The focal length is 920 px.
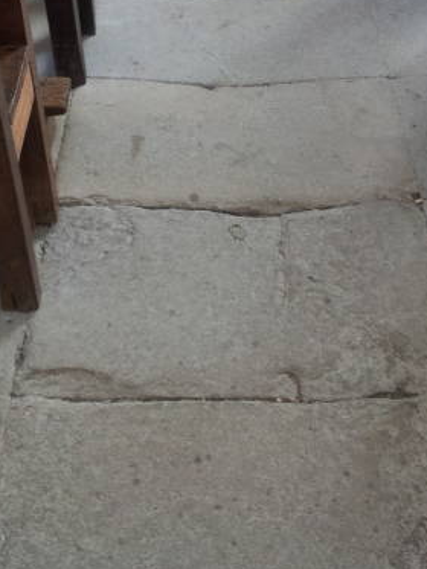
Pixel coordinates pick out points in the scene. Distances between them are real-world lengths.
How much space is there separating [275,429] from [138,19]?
169 cm

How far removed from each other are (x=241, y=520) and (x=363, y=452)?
265 millimetres

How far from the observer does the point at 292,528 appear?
1.61 m

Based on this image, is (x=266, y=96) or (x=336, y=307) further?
(x=266, y=96)

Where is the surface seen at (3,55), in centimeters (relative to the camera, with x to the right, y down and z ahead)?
(-43, -47, 187)

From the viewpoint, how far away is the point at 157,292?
6.63 feet

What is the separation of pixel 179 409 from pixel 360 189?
81 cm

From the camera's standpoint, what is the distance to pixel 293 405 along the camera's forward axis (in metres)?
1.80

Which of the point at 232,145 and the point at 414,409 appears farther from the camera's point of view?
the point at 232,145

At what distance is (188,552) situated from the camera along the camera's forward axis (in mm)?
1578

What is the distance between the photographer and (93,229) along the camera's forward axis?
2173mm

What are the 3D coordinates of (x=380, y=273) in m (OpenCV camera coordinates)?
(0.38, -0.02, 2.06)

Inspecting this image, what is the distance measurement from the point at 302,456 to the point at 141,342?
0.42 m

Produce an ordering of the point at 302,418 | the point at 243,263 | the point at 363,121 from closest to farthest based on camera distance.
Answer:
1. the point at 302,418
2. the point at 243,263
3. the point at 363,121

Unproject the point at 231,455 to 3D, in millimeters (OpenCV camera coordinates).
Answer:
(33, 311, 1716)

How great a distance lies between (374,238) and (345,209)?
122 millimetres

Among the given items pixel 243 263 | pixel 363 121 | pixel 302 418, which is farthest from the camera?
pixel 363 121

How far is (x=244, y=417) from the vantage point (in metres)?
1.78

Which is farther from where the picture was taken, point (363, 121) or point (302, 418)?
point (363, 121)

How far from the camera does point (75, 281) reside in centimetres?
205

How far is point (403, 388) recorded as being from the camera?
1.82 m

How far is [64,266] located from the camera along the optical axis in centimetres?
208

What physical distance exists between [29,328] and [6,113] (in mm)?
487
